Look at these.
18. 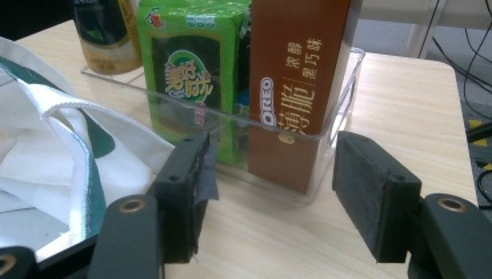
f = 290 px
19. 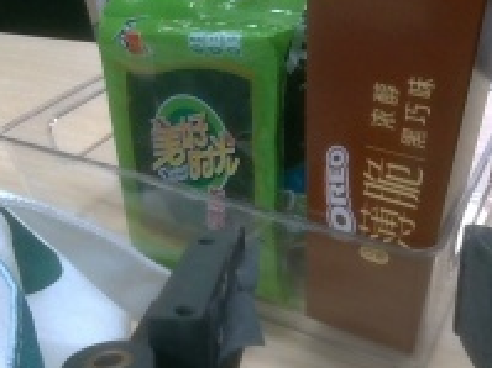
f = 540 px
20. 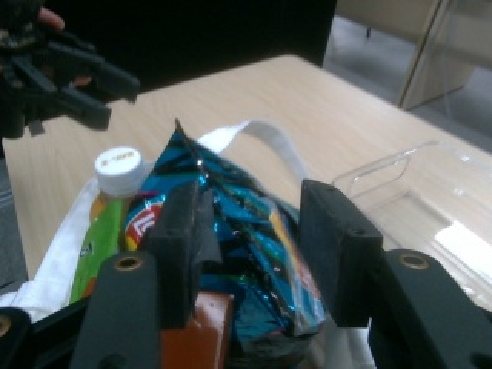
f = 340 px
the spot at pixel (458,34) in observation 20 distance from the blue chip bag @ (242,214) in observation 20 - 169.1cm
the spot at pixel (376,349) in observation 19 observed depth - 24.2cm
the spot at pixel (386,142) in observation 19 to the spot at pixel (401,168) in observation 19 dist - 1.1cm
